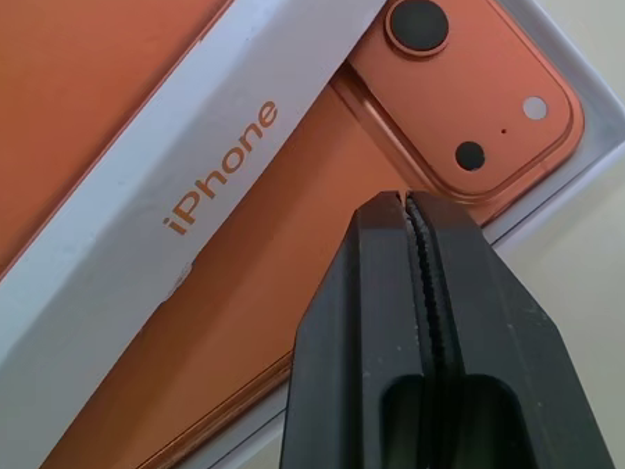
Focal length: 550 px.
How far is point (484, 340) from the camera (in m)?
0.06
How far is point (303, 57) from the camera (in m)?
0.10
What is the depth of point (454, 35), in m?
0.13
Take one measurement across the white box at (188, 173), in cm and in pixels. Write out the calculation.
Real size ~ 2.3 cm
Opposite edges: (127, 127), (233, 207)
Apparent size = sqrt((233 - 127)**2 + (207 - 127)**2) = 133 px
